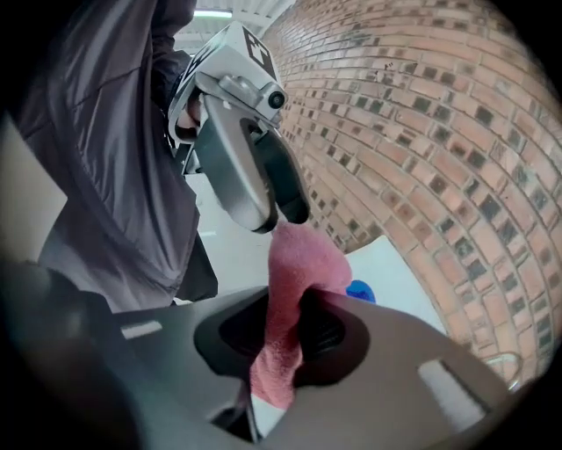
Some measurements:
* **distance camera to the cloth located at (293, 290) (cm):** 7.9
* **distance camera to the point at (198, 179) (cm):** 175.6
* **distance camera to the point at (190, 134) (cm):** 9.5
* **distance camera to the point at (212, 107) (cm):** 6.0
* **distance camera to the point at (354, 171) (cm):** 47.4
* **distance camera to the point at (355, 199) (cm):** 49.0
